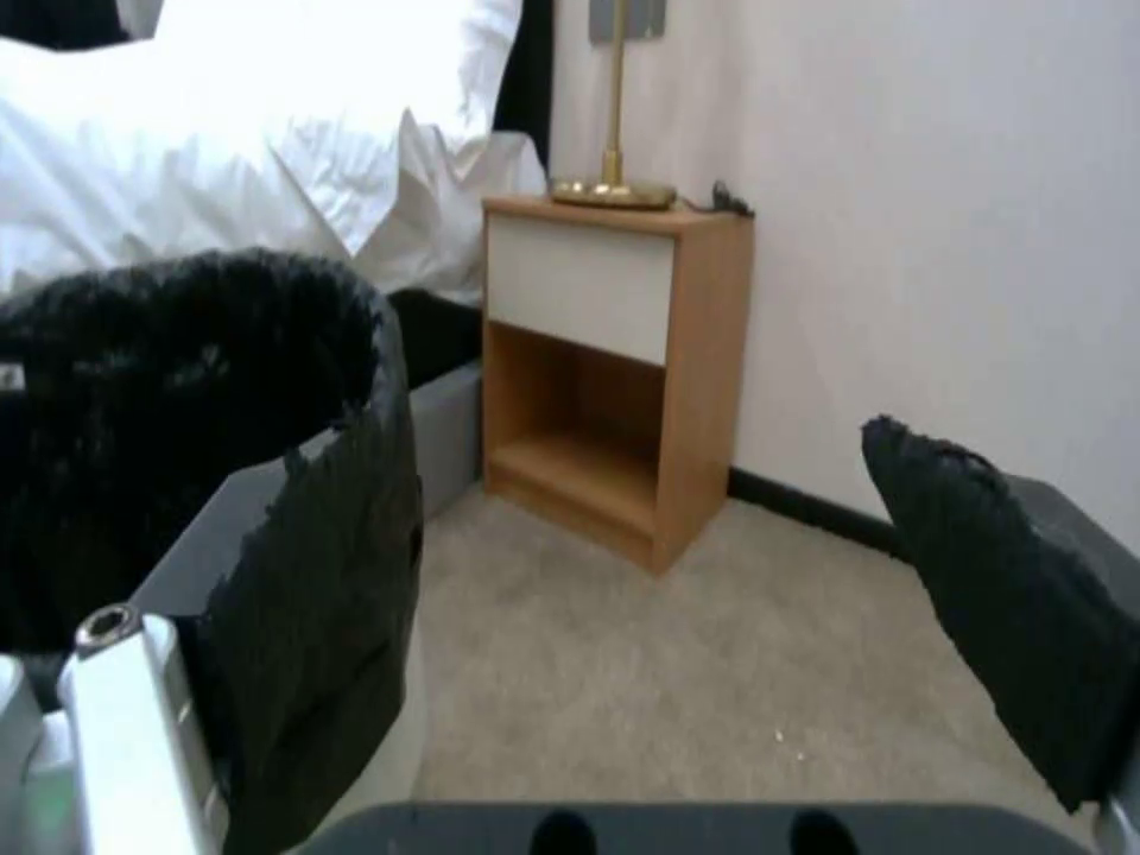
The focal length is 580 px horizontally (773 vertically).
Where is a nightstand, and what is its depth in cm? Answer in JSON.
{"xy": [615, 310], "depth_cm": 92.0}
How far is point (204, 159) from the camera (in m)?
0.70
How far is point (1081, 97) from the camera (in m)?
0.81
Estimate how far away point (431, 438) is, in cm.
104.5
